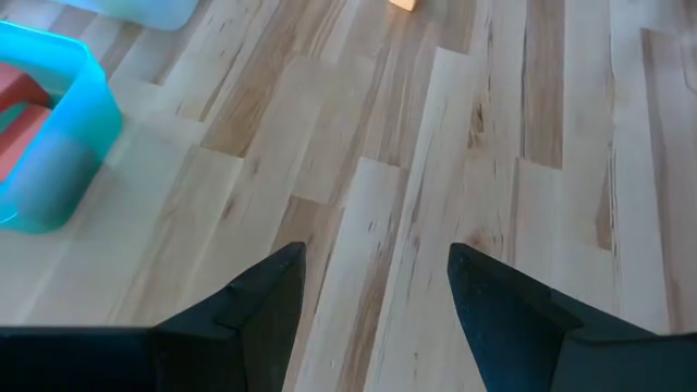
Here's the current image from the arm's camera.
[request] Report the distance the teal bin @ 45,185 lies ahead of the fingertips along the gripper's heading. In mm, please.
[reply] 109 millimeters.
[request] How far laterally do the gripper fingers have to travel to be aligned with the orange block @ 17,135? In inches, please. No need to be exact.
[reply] My estimate is 10 inches left.
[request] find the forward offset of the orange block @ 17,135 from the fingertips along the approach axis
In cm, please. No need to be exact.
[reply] The orange block @ 17,135 is 15 centimeters ahead.
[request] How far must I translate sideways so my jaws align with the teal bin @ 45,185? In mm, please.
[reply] Approximately 200 millimeters left.
